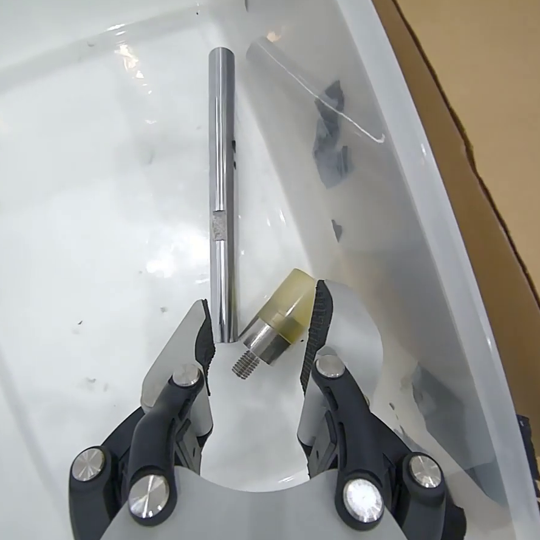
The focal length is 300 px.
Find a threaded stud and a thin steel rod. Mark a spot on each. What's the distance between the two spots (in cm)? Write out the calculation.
Threaded stud: at (286, 321), depth: about 14.0 cm
Thin steel rod: at (222, 187), depth: about 14.6 cm
Difference in the image plane: about 7.4 cm
Depth difference = 14.6 - 14.0 = 0.6 cm
Total distance = sqrt(difference in the image plane^2 + depth difference^2) = sqrt(7.4^2 + 0.6^2) = 7.4 cm
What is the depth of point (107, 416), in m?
0.16
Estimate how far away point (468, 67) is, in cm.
11.8
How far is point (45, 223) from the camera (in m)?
0.15
